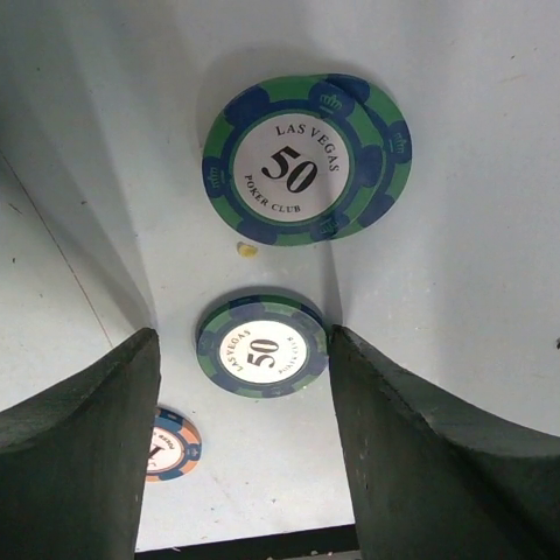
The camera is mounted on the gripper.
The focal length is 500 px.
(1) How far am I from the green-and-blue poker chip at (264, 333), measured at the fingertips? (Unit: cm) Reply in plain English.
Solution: 0.7 centimetres from the fingertips.
